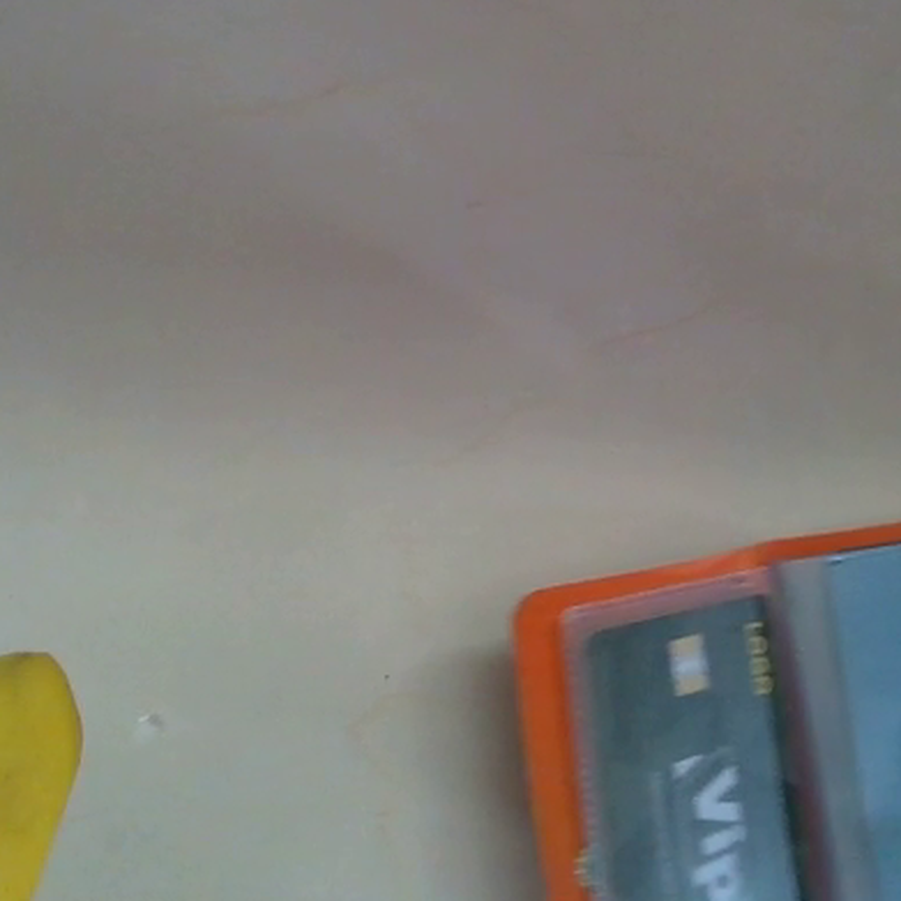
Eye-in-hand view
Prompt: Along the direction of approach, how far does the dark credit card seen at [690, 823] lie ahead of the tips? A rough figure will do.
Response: Approximately 5 cm.

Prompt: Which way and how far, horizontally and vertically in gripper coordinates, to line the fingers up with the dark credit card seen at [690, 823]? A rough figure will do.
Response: Right by 3 cm, then down by 9 cm.

